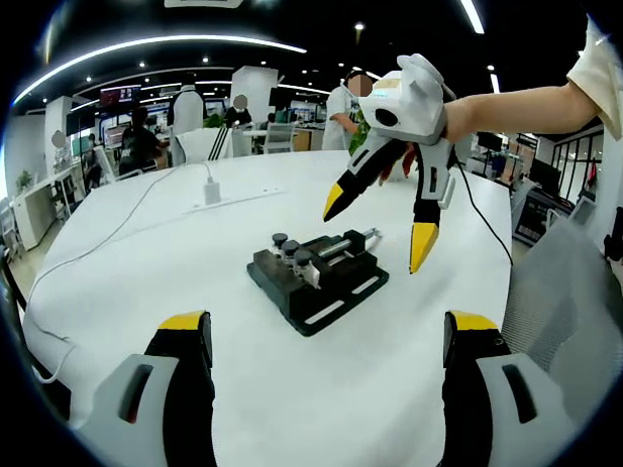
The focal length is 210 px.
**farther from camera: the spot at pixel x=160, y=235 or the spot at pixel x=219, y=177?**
The spot at pixel x=219, y=177.

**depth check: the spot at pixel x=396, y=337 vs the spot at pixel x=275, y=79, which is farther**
The spot at pixel x=275, y=79.

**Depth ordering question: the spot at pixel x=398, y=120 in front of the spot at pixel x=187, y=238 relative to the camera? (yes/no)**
Yes.

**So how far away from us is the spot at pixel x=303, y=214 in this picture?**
17.9 in.

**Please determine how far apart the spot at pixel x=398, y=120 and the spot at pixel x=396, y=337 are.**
8.5 in.

